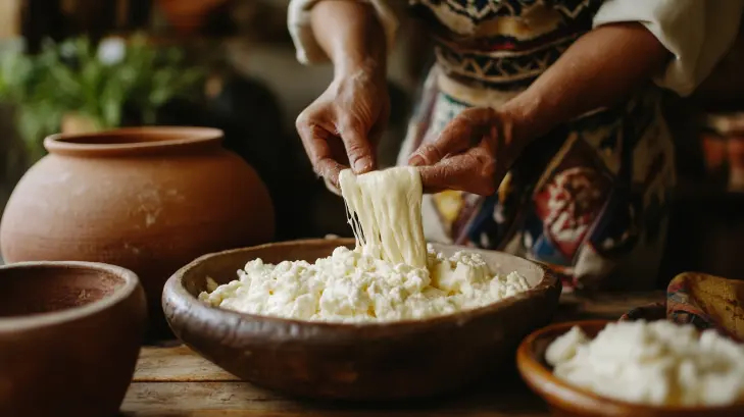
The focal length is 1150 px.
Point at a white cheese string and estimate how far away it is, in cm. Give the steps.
Position in the image: (387, 214)
Edges: (367, 172), (412, 266)
Apparent size = √((412 - 367)² + (266 - 172)²) = 104 px
Actual size ≈ 10.6 cm
Depth = focal length × actual size / apparent size = 1150 × 10.6 / 104 = 117.2 cm
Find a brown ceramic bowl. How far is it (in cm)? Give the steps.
Position in the image: (353, 344)
Edges: (169, 322), (546, 322)
Apparent size = 546 - 169 = 377 px
Actual size ≈ 31.9 cm
Depth = focal length × actual size / apparent size = 1150 × 31.9 / 377 = 97.3 cm
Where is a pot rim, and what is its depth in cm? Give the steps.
Position in the image: (136, 145)
Edges: (44, 145), (221, 135)
Apparent size = √((221 - 44)² + (145 - 135)²) = 177 px
Actual size ≈ 20.4 cm
Depth = focal length × actual size / apparent size = 1150 × 20.4 / 177 = 132.5 cm
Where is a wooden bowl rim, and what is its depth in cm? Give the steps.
Position in the image: (370, 327)
Edges: (165, 291), (557, 284)
Apparent size = √((557 - 165)² + (291 - 284)²) = 392 px
Actual size ≈ 34.3 cm
Depth = focal length × actual size / apparent size = 1150 × 34.3 / 392 = 100.6 cm
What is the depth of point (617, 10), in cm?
127.8
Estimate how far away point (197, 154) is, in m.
1.29
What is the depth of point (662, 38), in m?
1.26
